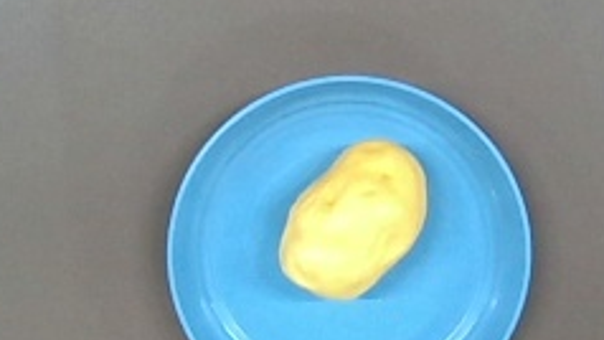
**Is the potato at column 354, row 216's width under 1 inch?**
No

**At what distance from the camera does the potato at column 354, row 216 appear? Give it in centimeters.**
Approx. 51.0 centimeters

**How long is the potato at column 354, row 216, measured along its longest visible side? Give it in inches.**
Approx. 3.6 inches

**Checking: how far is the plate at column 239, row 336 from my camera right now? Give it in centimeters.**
Approx. 56.7 centimeters

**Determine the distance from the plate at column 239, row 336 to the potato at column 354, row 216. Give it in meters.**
Approx. 0.110 meters

